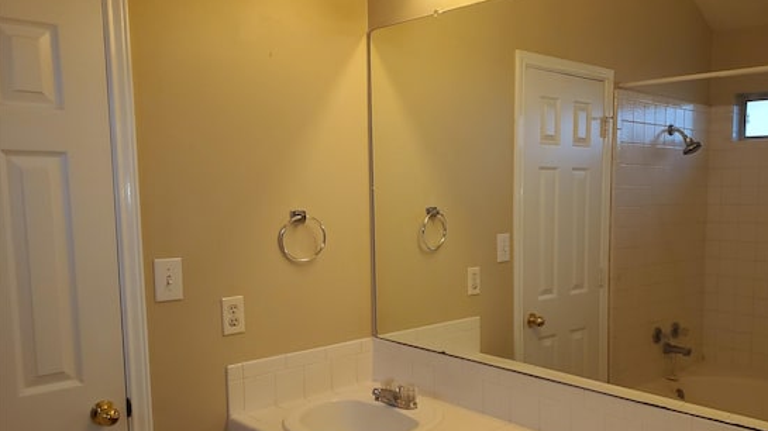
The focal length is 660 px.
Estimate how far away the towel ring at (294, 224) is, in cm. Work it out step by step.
Edges: (301, 209), (301, 264)
Actual span ~ 17.2 cm
Apparent span = 264 - 209 = 55 px
Depth = focal length * actual span / apparent span = 660 * 17.2 / 55 = 206.4 cm
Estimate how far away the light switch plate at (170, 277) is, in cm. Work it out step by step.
Edges: (167, 258), (169, 301)
Actual span ~ 12.0 cm
Apparent span = sqrt((169 - 167)**2 + (301 - 258)**2) = 43 px
Depth = focal length * actual span / apparent span = 660 * 12.0 / 43 = 184.2 cm
